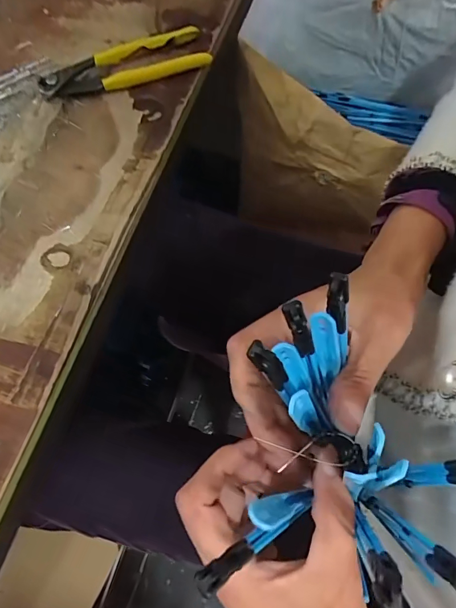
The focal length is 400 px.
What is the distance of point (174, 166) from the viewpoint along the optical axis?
0.731 m

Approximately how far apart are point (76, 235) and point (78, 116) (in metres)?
0.133

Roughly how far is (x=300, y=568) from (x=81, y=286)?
9.48 inches

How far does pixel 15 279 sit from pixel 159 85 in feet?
0.750

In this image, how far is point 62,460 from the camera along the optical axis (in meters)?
0.335

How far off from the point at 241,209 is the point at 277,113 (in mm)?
204

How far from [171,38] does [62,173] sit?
6.90 inches

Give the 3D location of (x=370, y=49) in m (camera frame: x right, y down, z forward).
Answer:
(0.248, -0.445, 0.706)

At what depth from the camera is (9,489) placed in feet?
0.877

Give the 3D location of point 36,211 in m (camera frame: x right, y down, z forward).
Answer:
(-0.164, -0.079, 0.346)

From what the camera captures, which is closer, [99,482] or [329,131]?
[99,482]

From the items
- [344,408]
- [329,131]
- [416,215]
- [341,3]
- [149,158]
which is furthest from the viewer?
[341,3]

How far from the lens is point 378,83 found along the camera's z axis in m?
0.775

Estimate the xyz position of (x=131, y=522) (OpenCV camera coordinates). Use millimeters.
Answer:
(-80, 183, 338)

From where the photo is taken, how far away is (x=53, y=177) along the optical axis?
0.358 meters

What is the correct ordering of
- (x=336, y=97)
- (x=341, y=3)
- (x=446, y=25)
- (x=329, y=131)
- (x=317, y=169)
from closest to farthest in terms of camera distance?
(x=329, y=131)
(x=317, y=169)
(x=446, y=25)
(x=341, y=3)
(x=336, y=97)

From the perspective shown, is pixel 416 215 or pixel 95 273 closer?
pixel 416 215

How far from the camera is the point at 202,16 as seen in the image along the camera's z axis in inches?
16.84

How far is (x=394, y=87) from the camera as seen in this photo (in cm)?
77.6

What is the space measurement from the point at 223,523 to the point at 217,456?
3.0cm

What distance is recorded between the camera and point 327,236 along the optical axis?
0.647m

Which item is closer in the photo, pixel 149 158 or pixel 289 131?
pixel 149 158

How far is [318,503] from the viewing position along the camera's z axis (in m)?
0.194
